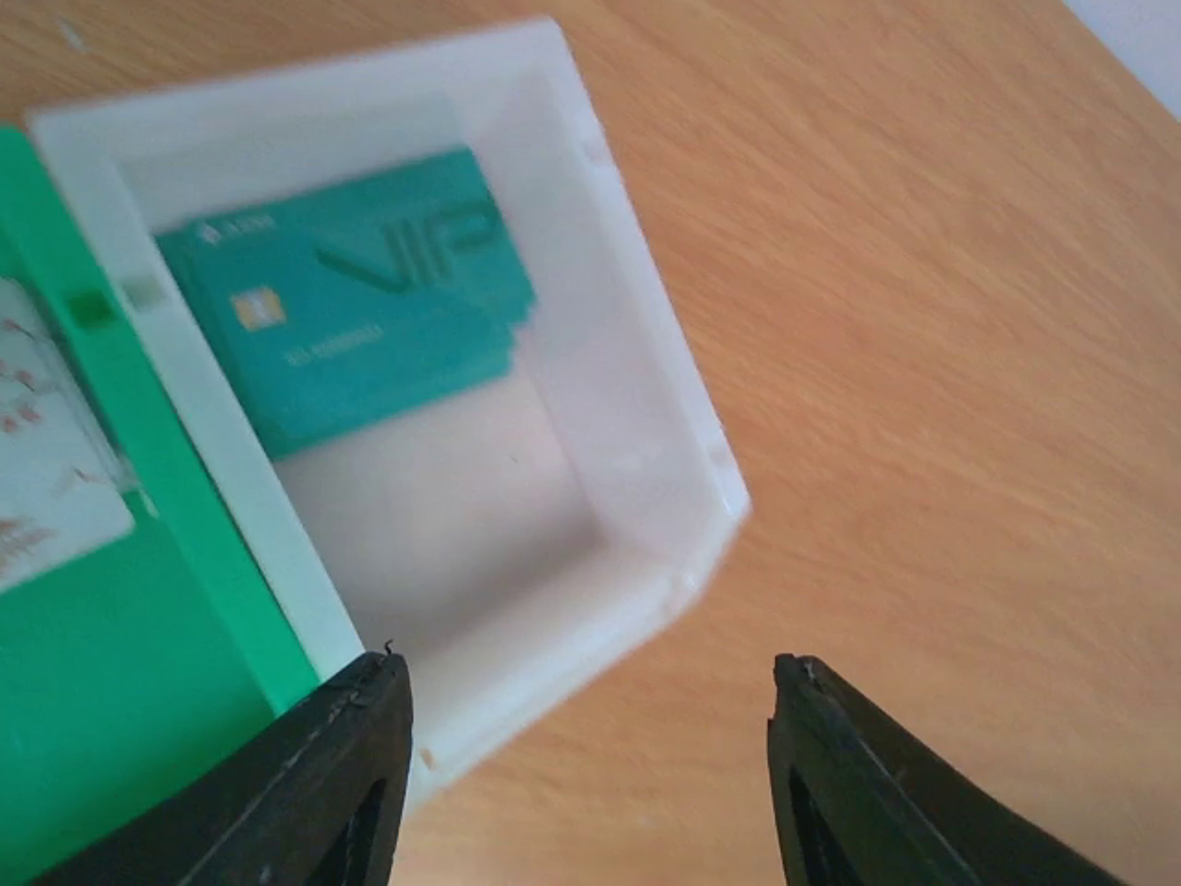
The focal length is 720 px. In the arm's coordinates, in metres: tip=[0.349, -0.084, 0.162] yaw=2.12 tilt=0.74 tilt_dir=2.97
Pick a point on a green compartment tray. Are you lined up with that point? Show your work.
Green compartment tray: at (150, 654)
Where the gripper would land if it went straight down: (345, 576)
Gap right in the picture: about -0.052 m
Gap up in the picture: about -0.018 m
Picture right, in the arm's axes = (cos(yaw), sin(yaw)) = (cos(2.12), sin(2.12)) = (-0.522, 0.853)
Picture up, in the arm's axes = (-sin(yaw), cos(yaw)) = (-0.853, -0.522)
Move = gap right * picture right + gap up * picture up = -0.052 * (-0.522, 0.853) + (-0.018) * (-0.853, -0.522) = (0.042, -0.035) m
New position = tip + move = (0.349, -0.084) + (0.042, -0.035) = (0.391, -0.119) m
Length of the move = sqrt(0.042^2 + (-0.035)^2) = 0.055 m
Lined up (within 0.02 m)? 0.055 >= 0.02, so no
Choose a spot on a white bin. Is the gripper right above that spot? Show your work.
White bin: at (513, 530)
Where the gripper would land if it went straight down: (345, 576)
Gap right in the picture: about 0.057 m
Gap up in the picture: about 0.014 m
Picture right, in the arm's axes = (cos(yaw), sin(yaw)) = (cos(2.12), sin(2.12)) = (-0.522, 0.853)
Picture up, in the arm's axes = (-sin(yaw), cos(yaw)) = (-0.853, -0.522)
Move = gap right * picture right + gap up * picture up = 0.057 * (-0.522, 0.853) + 0.014 * (-0.853, -0.522) = (-0.042, 0.041) m
New position = tip + move = (0.349, -0.084) + (-0.042, 0.041) = (0.307, -0.043) m
Length of the move = sqrt((-0.042)^2 + 0.041^2) = 0.059 m
Lined up (within 0.02 m)? 0.059 >= 0.02, so no
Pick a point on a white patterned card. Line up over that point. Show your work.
White patterned card: at (63, 508)
Where the gripper would land if it went straight down: (345, 576)
Gap right in the picture: about -0.071 m
Gap up in the picture: about 0.022 m
Picture right, in the arm's axes = (cos(yaw), sin(yaw)) = (cos(2.12), sin(2.12)) = (-0.522, 0.853)
Picture up, in the arm's axes = (-sin(yaw), cos(yaw)) = (-0.853, -0.522)
Move = gap right * picture right + gap up * picture up = -0.071 * (-0.522, 0.853) + 0.022 * (-0.853, -0.522) = (0.018, -0.072) m
New position = tip + move = (0.349, -0.084) + (0.018, -0.072) = (0.367, -0.156) m
Length of the move = sqrt(0.018^2 + (-0.072)^2) = 0.074 m
Lined up already (within 0.02 m)? 0.074 >= 0.02, so no
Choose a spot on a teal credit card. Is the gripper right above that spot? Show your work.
Teal credit card: at (351, 303)
Where the gripper would land if it went straight down: (345, 576)
Gap right in the picture: about -0.008 m
Gap up in the picture: about 0.080 m
Picture right, in the arm's axes = (cos(yaw), sin(yaw)) = (cos(2.12), sin(2.12)) = (-0.522, 0.853)
Picture up, in the arm's axes = (-sin(yaw), cos(yaw)) = (-0.853, -0.522)
Move = gap right * picture right + gap up * picture up = -0.008 * (-0.522, 0.853) + 0.080 * (-0.853, -0.522) = (-0.064, -0.049) m
New position = tip + move = (0.349, -0.084) + (-0.064, -0.049) = (0.285, -0.133) m
Length of the move = sqrt((-0.064)^2 + (-0.049)^2) = 0.081 m
Lined up (within 0.02 m)? 0.081 >= 0.02, so no
